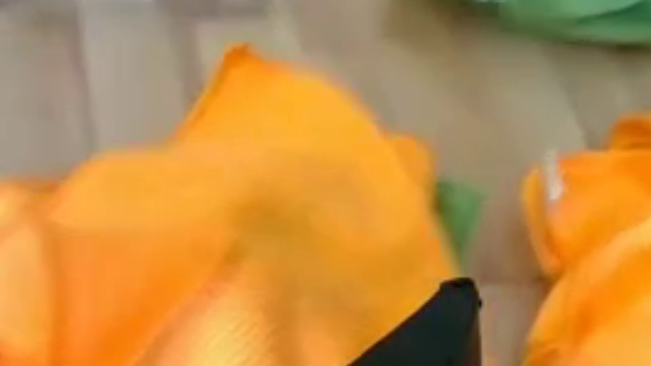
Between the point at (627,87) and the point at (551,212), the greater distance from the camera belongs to the point at (627,87).
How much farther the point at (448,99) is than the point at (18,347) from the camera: 18.0 cm.
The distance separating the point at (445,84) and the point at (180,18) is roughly 12.2 cm.
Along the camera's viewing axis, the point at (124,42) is 34.3 cm out.
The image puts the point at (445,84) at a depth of 38.2 cm.
